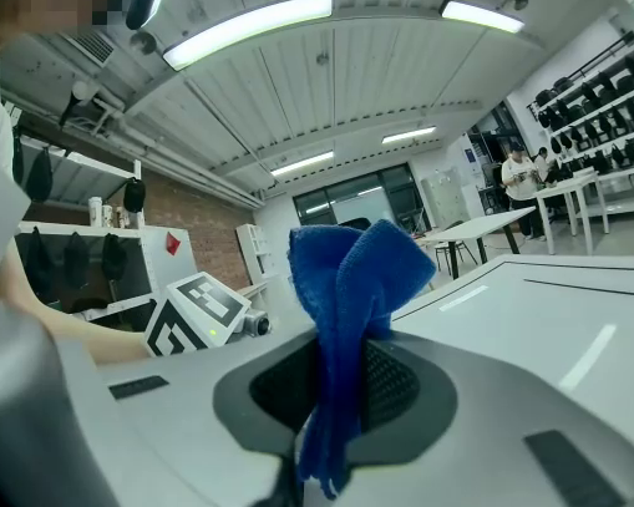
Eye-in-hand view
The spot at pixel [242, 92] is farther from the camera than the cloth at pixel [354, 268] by 151 centimeters.
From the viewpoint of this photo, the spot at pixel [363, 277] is 9 centimeters away.
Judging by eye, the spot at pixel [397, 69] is 160 centimeters from the camera.
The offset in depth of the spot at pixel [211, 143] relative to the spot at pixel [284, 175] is -175 centimeters.
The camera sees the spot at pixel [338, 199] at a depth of 435 centimeters.
